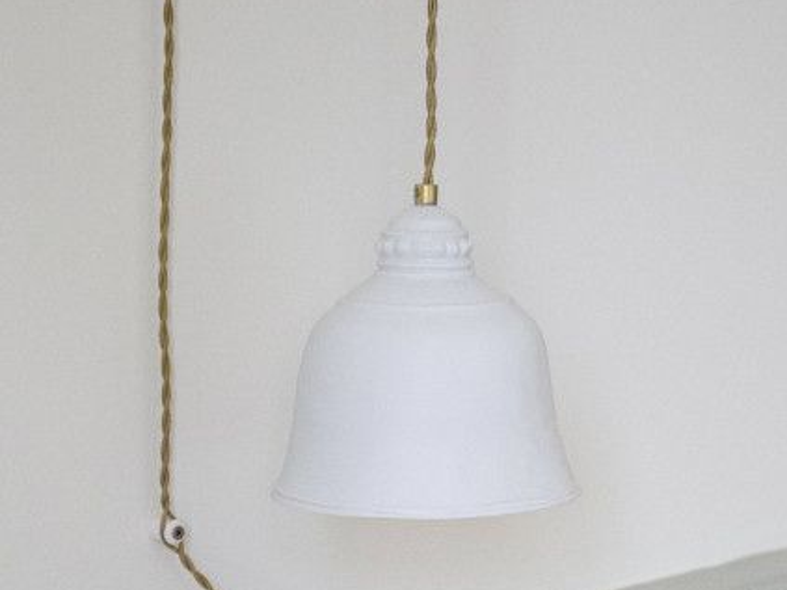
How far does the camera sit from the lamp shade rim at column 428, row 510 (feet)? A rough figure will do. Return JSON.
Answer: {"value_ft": 5}
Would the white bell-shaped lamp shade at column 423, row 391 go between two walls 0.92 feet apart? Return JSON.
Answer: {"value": true}
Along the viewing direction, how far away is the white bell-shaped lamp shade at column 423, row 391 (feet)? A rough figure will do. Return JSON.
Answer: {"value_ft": 5}
